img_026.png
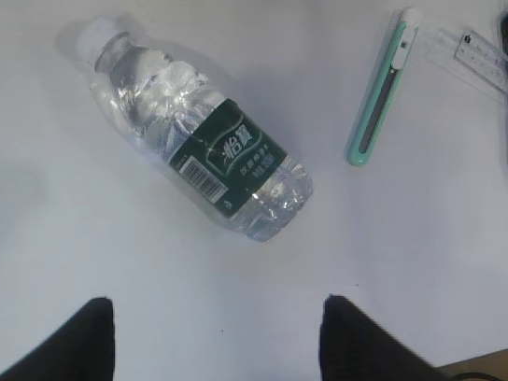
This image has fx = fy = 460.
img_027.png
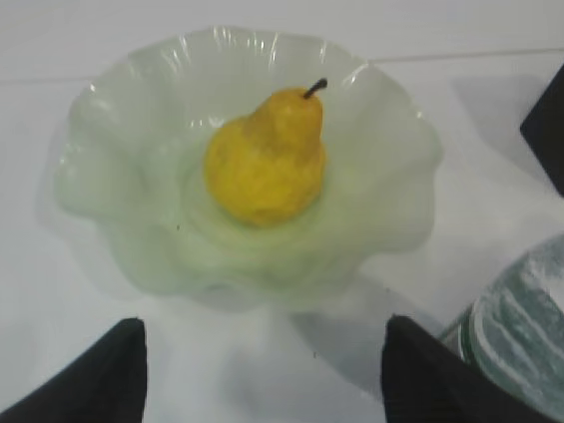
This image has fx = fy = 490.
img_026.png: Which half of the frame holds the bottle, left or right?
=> Left
